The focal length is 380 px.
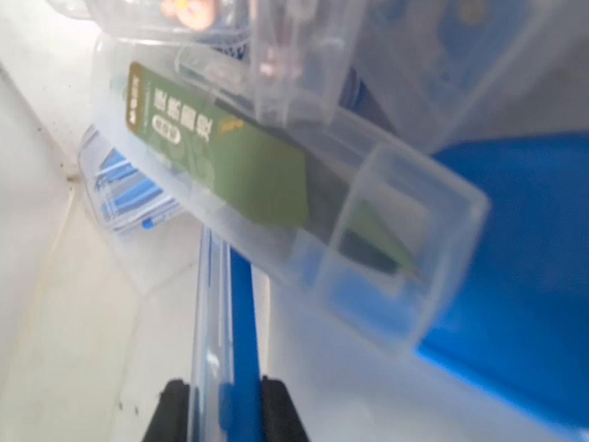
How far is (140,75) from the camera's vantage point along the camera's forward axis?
0.102m

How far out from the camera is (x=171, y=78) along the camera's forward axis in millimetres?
102

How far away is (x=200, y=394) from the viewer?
8.8 cm

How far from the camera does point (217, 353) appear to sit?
0.094 m

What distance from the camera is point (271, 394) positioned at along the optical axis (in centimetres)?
8.9

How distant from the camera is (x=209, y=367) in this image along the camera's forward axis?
3.66 inches
